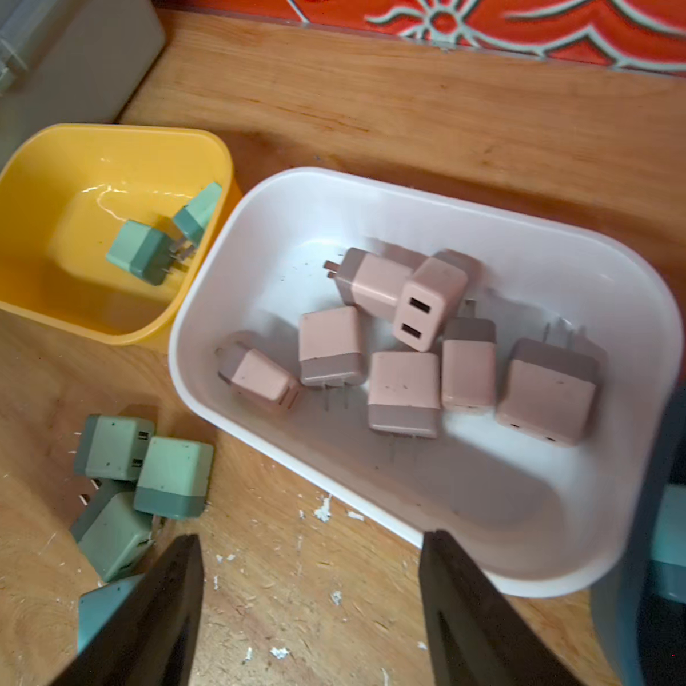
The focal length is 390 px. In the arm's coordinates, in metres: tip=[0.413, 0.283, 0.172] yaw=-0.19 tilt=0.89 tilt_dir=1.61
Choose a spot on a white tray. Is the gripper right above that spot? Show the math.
White tray: pixel (534, 503)
Going straight down, the gripper lands at: (381, 526)
Error right in the picture: about 0.086 m
Error up in the picture: about 0.013 m
Picture right, in the arm's axes = (cos(yaw), sin(yaw)) = (cos(-0.19), sin(-0.19)) = (0.982, -0.189)
Picture up, in the arm's axes = (-sin(yaw), cos(yaw)) = (0.189, 0.982)
Move = error right * picture right + error up * picture up = 0.086 * (0.982, -0.189) + 0.013 * (0.189, 0.982) = (0.087, -0.003) m
Goal = tip + move = (0.413, 0.283) + (0.087, -0.003) = (0.500, 0.280) m
Distance to move = sqrt(0.087^2 + (-0.003)^2) = 0.087 m
Lined up (within 0.02 m)? 0.087 >= 0.02, so no
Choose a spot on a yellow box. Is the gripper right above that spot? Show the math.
Yellow box: pixel (84, 177)
Going straight down, the gripper lands at: (381, 526)
Error right in the picture: about -0.277 m
Error up in the picture: about 0.294 m
Picture right, in the arm's axes = (cos(yaw), sin(yaw)) = (cos(-0.19), sin(-0.19)) = (0.982, -0.189)
Picture up, in the arm's axes = (-sin(yaw), cos(yaw)) = (0.189, 0.982)
Move = error right * picture right + error up * picture up = -0.277 * (0.982, -0.189) + 0.294 * (0.189, 0.982) = (-0.216, 0.341) m
Goal = tip + move = (0.413, 0.283) + (-0.216, 0.341) = (0.197, 0.624) m
Distance to move = sqrt((-0.216)^2 + 0.341^2) = 0.404 m
Lined up (within 0.02 m)? 0.404 >= 0.02, so no
